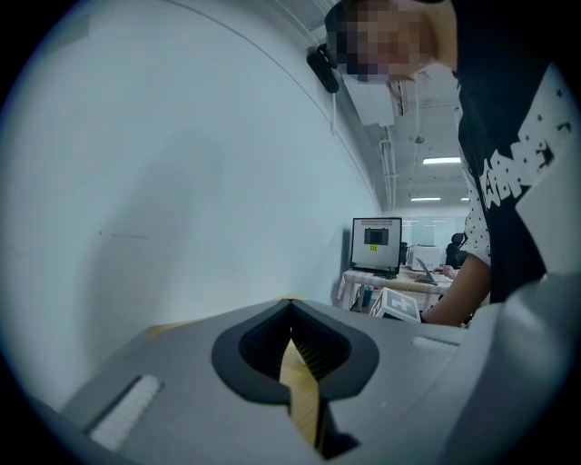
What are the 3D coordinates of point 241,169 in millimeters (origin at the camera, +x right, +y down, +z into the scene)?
(-176, -230, 460)

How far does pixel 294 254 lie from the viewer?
2.312 feet

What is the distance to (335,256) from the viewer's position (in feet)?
3.720

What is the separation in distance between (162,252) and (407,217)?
654.0 centimetres

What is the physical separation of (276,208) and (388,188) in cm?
448.2

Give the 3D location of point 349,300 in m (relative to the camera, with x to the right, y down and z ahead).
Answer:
(0.545, 0.619, 1.104)

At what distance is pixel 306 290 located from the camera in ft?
2.624

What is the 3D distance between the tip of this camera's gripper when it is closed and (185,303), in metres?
0.410

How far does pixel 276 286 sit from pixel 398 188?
603.4 centimetres

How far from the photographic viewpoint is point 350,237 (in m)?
1.489

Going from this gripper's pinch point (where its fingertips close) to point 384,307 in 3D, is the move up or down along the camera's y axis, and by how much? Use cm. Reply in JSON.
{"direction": "down", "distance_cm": 5.0}

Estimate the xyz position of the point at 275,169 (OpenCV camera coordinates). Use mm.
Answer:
(-65, -286, 586)

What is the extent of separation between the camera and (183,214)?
0.324 metres

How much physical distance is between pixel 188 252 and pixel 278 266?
0.378 meters

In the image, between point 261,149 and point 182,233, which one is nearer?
point 182,233

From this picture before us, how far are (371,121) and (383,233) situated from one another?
187.4cm

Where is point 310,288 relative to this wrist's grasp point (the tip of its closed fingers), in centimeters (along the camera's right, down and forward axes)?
(12.1, 30.7, 71.9)

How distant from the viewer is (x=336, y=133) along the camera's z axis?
3.979 feet

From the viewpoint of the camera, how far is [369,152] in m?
2.870

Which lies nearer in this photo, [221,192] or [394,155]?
[221,192]

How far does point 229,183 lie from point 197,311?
1.410 feet

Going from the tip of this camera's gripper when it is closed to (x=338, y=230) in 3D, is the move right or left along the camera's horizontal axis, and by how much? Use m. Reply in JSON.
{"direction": "right", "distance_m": 0.422}

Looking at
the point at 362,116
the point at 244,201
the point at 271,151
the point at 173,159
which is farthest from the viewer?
the point at 362,116

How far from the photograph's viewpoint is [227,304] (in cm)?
42.2

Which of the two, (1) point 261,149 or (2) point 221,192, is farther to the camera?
(1) point 261,149

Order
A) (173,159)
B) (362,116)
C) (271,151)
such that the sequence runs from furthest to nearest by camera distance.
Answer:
(362,116) → (271,151) → (173,159)

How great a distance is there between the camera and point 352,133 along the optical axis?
194.4 centimetres
